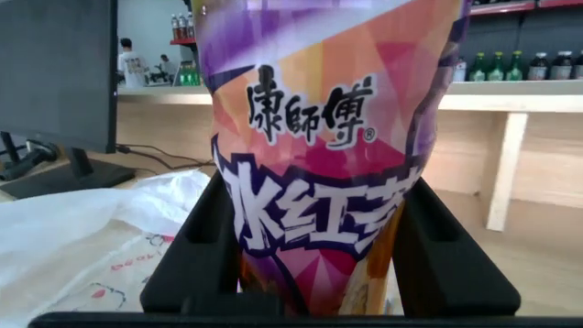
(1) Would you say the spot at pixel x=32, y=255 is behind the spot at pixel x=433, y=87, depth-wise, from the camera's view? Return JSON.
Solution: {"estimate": true}
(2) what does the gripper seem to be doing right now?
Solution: It seems to be gripping a drink bottle to pick it up or move it.
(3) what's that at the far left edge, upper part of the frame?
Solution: It's a black computer monitor on a stand.
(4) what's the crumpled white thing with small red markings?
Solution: a plastic or paper bag
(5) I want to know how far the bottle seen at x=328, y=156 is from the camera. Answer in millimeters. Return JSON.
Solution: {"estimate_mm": 65}
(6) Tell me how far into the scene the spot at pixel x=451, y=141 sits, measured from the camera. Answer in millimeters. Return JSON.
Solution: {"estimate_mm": 464}
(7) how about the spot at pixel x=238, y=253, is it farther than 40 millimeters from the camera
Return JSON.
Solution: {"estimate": true}
